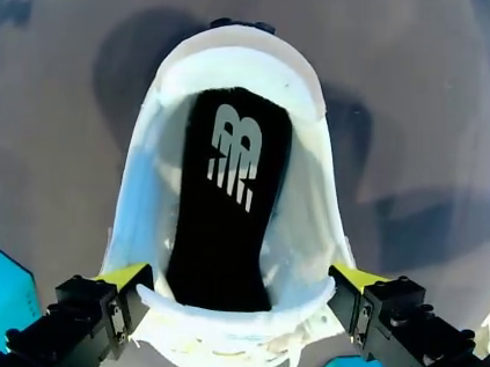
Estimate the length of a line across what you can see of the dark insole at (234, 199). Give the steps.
True size ≈ 5.4 cm
Opposite edges: (181, 193), (273, 204)
Size in the image = √((273 − 181)² + (204 − 193)²) = 93 px
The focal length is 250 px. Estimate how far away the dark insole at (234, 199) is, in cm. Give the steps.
Distance = focal length × true size ÷ size in the image = 250 × 5.4 ÷ 93 = 14.5 cm
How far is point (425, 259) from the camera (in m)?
0.220
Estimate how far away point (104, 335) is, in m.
0.055
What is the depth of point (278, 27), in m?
0.158
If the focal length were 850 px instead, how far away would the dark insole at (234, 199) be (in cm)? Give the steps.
Distance = focal length × true size ÷ size in the image = 850 × 5.4 ÷ 93 = 49.4 cm
